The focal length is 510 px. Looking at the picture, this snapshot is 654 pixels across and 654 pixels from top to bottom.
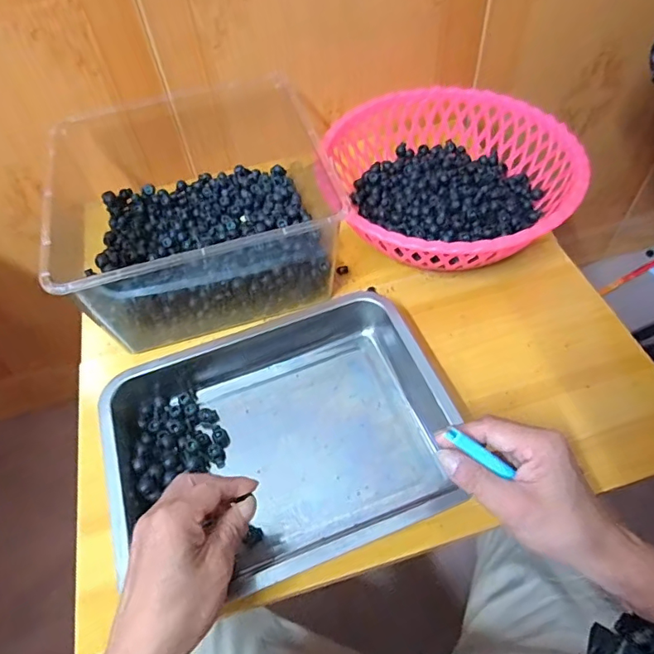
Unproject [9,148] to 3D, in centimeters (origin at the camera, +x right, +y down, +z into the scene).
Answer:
(-42.0, -23.6, 66.9)

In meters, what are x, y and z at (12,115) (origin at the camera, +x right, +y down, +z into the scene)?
(-0.398, -0.268, 0.641)

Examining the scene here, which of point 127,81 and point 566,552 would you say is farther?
point 127,81

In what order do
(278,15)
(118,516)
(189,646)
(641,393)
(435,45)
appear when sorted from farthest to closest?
1. (435,45)
2. (278,15)
3. (641,393)
4. (118,516)
5. (189,646)

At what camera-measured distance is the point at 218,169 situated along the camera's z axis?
766 millimetres

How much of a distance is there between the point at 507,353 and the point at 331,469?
0.225 meters

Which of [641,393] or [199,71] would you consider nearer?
[641,393]

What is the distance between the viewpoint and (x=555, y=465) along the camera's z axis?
0.336m

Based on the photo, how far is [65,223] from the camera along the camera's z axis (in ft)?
2.474

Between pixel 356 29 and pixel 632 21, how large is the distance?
0.495 meters

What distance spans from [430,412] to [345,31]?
1.708ft

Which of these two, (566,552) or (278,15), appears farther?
(278,15)

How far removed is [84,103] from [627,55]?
87.6 cm

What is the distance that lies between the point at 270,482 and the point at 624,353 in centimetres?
39.0

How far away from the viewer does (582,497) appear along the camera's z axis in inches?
13.31

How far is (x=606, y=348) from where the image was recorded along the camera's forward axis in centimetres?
53.7

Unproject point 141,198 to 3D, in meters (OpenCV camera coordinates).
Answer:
(-0.256, -0.178, 0.701)

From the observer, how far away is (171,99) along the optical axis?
2.219ft

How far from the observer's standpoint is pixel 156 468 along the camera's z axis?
475 mm

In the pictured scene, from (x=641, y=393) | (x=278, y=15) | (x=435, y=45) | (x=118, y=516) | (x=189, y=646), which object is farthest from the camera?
(x=435, y=45)

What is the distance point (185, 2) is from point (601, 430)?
65.7 centimetres

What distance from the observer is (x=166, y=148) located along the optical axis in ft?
2.378

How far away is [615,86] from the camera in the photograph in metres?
0.861
